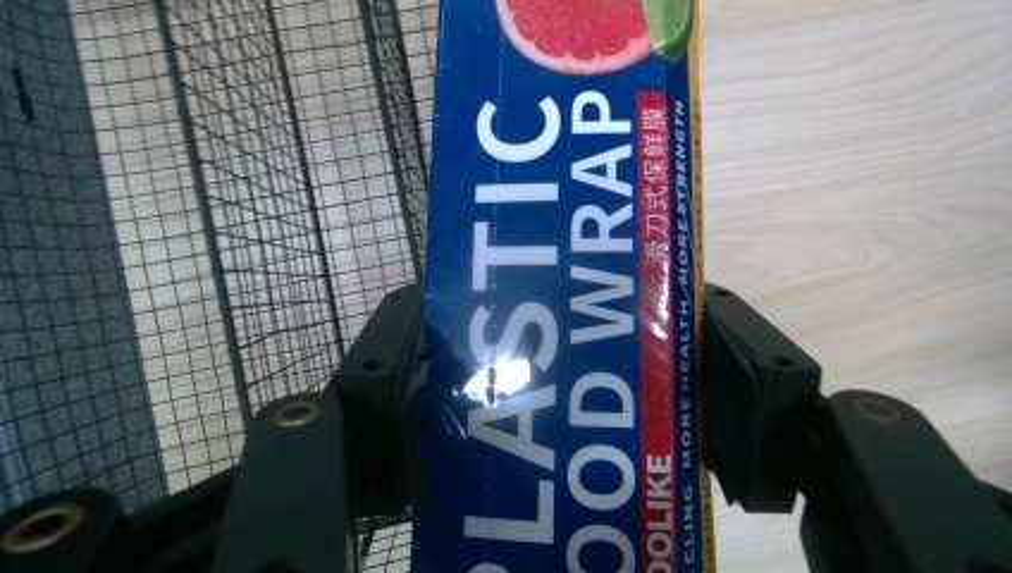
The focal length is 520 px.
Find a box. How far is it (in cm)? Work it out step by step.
Location: (566, 485)
Opposite edges: (428, 286), (700, 286)
Size in the image = 700 - 428 = 272 px
True size ≈ 4.5 cm
Distance = focal length × true size / size in the image = 520 × 4.5 / 272 = 8.6 cm
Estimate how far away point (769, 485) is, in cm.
7.5
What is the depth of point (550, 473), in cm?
8.1
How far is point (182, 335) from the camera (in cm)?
32.6
